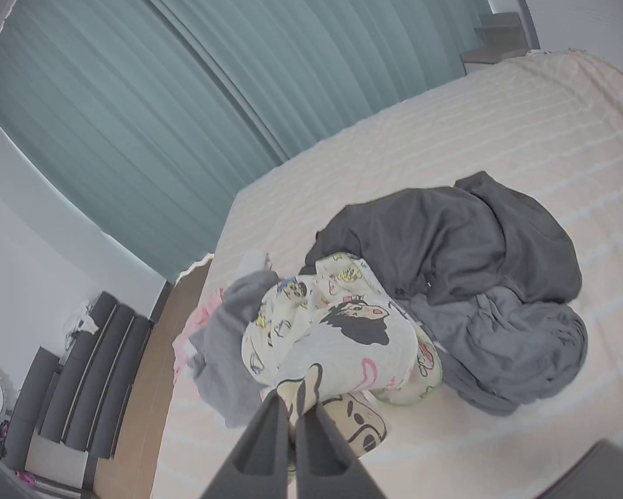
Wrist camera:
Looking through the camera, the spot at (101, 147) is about 1106 mm away.
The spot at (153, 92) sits 1005 mm from the camera.
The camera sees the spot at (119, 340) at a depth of 1275 mm.
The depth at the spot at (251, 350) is 286 mm.
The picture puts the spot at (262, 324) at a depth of 295 mm.
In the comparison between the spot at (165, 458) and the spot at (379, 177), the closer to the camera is the spot at (165, 458).
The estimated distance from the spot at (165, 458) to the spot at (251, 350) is 372 mm.
